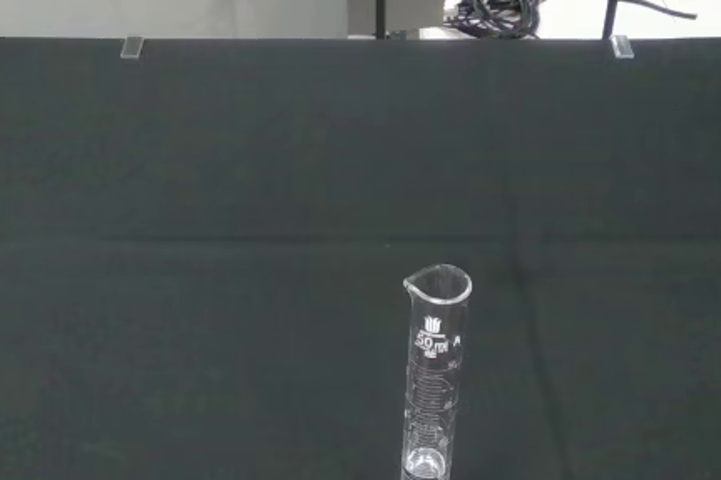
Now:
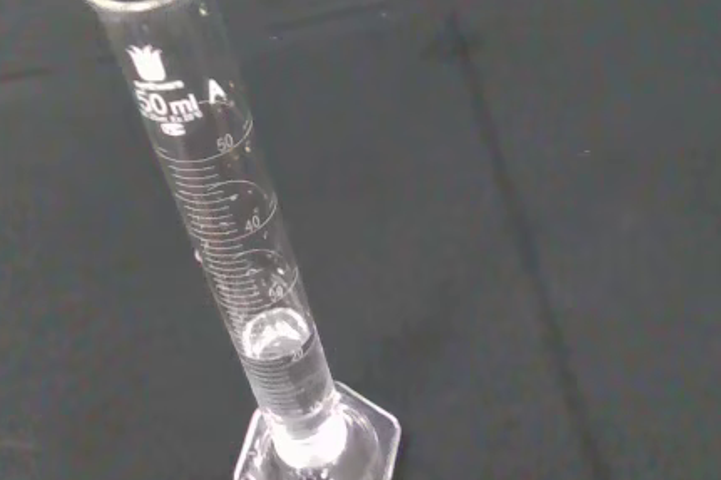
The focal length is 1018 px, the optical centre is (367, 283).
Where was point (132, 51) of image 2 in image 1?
[427, 318]
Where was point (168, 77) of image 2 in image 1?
[439, 332]
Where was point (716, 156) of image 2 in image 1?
[681, 392]
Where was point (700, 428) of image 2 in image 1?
out of view
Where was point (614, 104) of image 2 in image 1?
[619, 342]
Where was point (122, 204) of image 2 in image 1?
[284, 346]
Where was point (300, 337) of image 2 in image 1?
[439, 467]
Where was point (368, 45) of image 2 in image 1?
[455, 263]
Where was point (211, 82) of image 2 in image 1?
[457, 337]
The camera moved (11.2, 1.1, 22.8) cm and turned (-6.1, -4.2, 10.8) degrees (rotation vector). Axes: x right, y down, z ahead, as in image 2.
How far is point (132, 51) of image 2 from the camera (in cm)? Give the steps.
In image 1: (427, 318)
Lens distortion: small
With the camera's turn undone = (427, 318) rotated by (6.1, 4.2, -10.8) degrees = (498, 191)
Parallax in x = 498 - 132 = 366 px
Pixels from centre = 498 - 367 = 131 px
Depth = (focal length × move right - pixels from centre × move ahead) / parallax = (1018 × 11.2 - 131 × 22.8) / 366 = (11401.6 - 2986.8) / 366 = 8414.8 / 366 = 23.0 cm
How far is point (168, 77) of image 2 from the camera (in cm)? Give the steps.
In image 1: (439, 332)
Lens distortion: small
With the camera's turn undone = (439, 332) rotated by (6.1, 4.2, -10.8) degrees = (512, 202)
Parallax in x = 512 - 168 = 344 px
Pixels from centre = 512 - 367 = 145 px
Depth = (focal length × move right - pixels from centre × move ahead) / parallax = (1018 × 11.2 - 145 × 22.8) / 344 = (11401.6 - 3306) / 344 = 8095.6 / 344 = 23.5 cm
